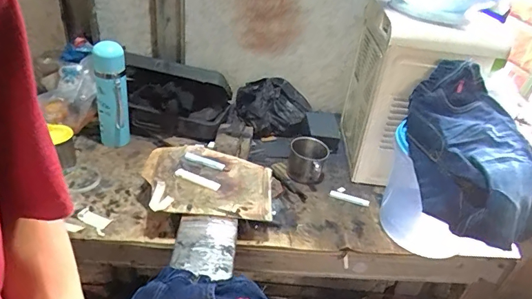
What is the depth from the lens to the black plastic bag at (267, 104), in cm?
105.8
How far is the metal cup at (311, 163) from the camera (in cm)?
91.5
